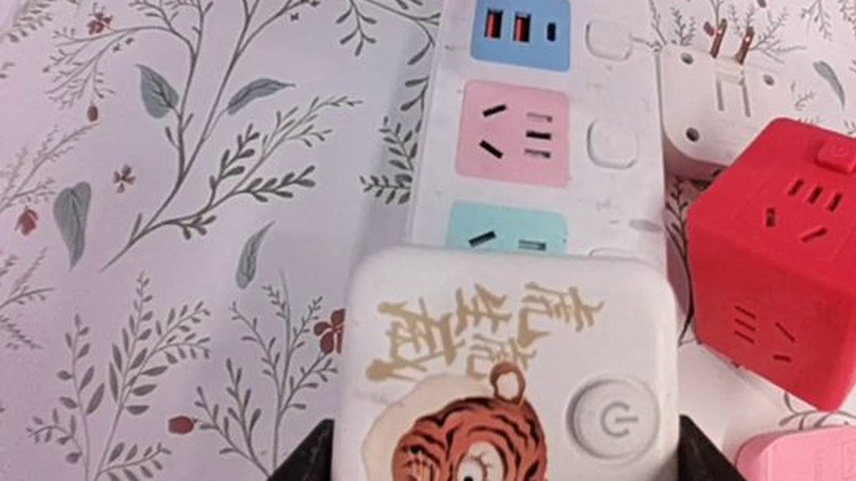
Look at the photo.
**Along the gripper frame's vertical axis, how far is the plug at (x=719, y=100) from where the gripper points? (in inches)**
up by 1.1 inches

**lateral delta fingertips to the tiger at (x=469, y=469)
(in inches)**
left by 0.2 inches

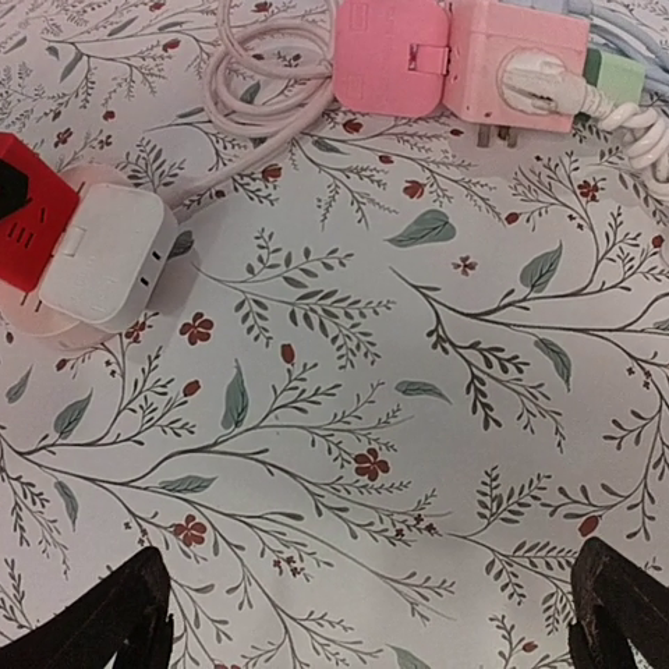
**Along the gripper frame's vertical axis, how far is the white plug at (x=103, y=272) from where the gripper points? (in inches)**
up by 1.3 inches

**lateral delta fingertips to the white plug at (x=103, y=272)
(in inches)**
left by 4.5 inches

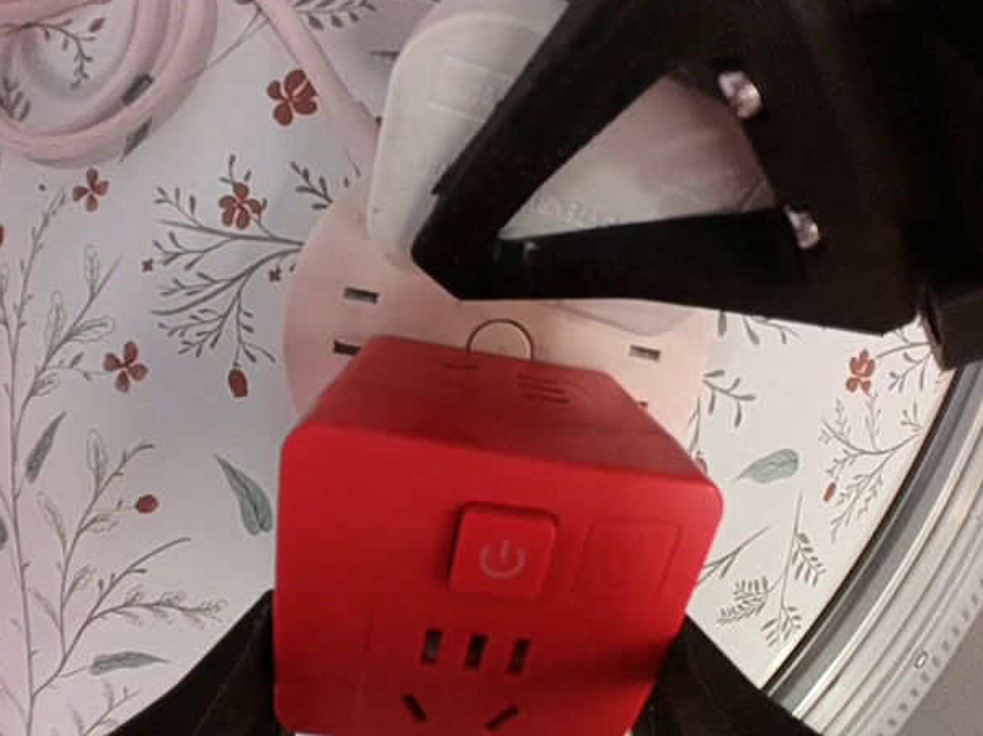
**Along the gripper frame's vertical axis, how far is the red cube adapter at (x=495, y=527) from where the gripper points? (in inches)**
up by 1.6 inches

